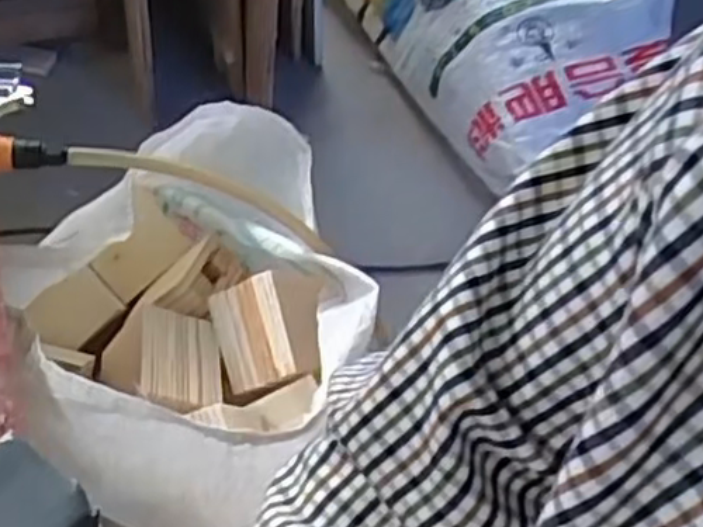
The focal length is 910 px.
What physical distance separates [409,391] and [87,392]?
0.292 metres

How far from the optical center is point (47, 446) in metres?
0.584

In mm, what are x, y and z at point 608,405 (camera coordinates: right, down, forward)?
(62, 36, 251)

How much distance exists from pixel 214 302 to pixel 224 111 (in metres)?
0.171

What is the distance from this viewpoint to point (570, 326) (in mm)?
303

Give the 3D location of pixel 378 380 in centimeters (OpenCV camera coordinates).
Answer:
(0.8, 4.2, 33.4)

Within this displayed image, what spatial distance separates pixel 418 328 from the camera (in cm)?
32.5

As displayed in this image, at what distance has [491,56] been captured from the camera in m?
1.547

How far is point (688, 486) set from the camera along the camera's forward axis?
26.0 cm

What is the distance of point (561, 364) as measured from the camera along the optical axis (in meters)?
0.307

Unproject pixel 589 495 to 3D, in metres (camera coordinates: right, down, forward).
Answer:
(0.060, 0.062, 0.260)

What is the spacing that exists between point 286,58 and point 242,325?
108.0 cm

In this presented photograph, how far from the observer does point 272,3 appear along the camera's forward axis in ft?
5.496

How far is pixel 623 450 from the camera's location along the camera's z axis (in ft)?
0.836

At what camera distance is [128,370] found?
0.762 m

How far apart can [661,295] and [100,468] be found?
17.61 inches
